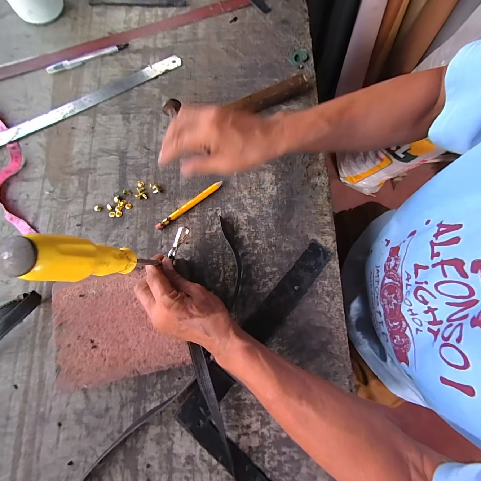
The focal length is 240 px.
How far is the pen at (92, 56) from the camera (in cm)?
43.2
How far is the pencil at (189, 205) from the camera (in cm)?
37.4
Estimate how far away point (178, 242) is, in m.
0.33
